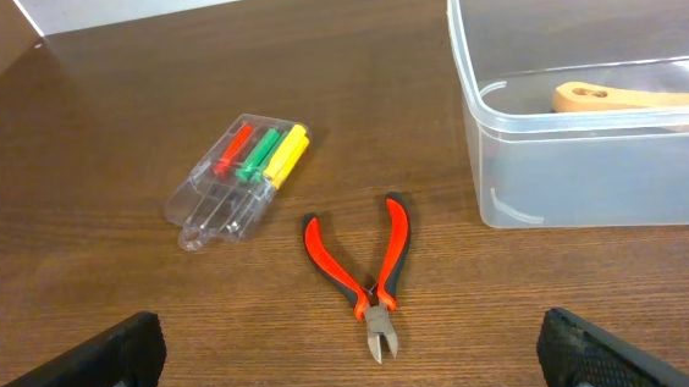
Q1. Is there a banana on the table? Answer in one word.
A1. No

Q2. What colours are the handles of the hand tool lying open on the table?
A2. Red and black

Q3. Pixel <265, 141> is how far from the camera?
A3. It's roughly 32.4 centimeters from the lens.

Q4. Does the camera see pixel <549, 369> at a greater distance than the pliers seen at <393, 254>? (yes/no)
A4. No.

Q5. how far between the pliers seen at <393, 254> and the wooden utensil seen at <646, 97>
A5. Looks like 20.9 centimeters.

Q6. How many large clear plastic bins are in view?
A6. There is one large clear plastic bin.

Q7. Is the wooden utensil seen at <646, 97> or is pixel <105, 54> the farther one from the camera?
A7. Pixel <105, 54> is further away.

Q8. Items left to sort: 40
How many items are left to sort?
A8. 40 items

